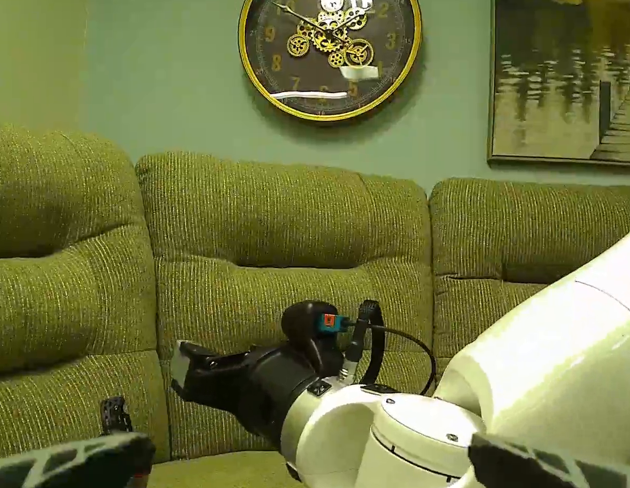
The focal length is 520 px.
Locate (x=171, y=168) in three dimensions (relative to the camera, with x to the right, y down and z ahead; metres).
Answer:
(-0.319, -0.174, 1.153)

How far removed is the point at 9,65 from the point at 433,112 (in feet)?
4.366

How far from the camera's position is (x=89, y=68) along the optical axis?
1.868 m

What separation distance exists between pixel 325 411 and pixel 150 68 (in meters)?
1.795

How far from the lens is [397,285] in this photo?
1.219m

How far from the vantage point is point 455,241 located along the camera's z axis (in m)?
1.269

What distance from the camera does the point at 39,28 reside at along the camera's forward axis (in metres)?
1.614

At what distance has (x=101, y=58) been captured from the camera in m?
1.863

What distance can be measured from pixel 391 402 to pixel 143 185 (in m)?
0.968

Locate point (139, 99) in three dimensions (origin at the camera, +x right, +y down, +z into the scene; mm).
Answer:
(-627, -528, 1840)

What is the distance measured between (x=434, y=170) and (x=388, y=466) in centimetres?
151.6

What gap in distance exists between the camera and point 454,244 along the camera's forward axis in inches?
49.98

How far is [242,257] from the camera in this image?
116.6 centimetres

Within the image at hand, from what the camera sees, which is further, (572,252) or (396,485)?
(572,252)

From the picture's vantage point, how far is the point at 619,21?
154.5cm

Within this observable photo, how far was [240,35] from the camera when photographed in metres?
1.723

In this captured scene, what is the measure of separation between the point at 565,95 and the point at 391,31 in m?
0.581

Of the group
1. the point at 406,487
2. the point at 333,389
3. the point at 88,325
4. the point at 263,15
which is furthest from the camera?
the point at 263,15

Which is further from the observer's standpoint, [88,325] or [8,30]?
[8,30]

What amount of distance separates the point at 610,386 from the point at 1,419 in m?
0.781

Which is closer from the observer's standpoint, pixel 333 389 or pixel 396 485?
pixel 396 485

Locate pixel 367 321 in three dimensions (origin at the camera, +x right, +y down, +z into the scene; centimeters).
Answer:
(3.7, 5.2, 34.7)

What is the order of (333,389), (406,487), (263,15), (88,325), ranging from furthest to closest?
1. (263,15)
2. (88,325)
3. (333,389)
4. (406,487)
